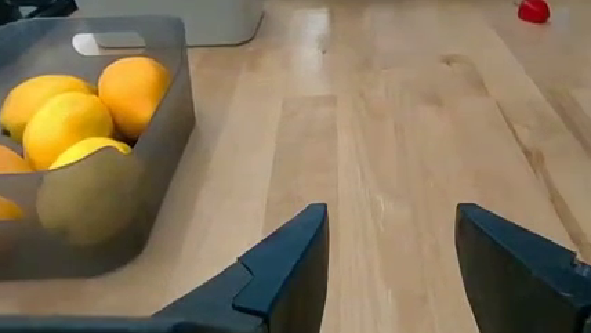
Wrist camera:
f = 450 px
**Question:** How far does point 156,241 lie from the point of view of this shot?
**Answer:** 28.5 cm

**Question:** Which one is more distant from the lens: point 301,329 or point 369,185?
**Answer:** point 369,185

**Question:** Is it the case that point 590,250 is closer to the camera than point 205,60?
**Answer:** yes

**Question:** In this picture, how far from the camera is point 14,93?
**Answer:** 33.9 cm

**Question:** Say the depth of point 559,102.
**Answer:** 36.6 cm

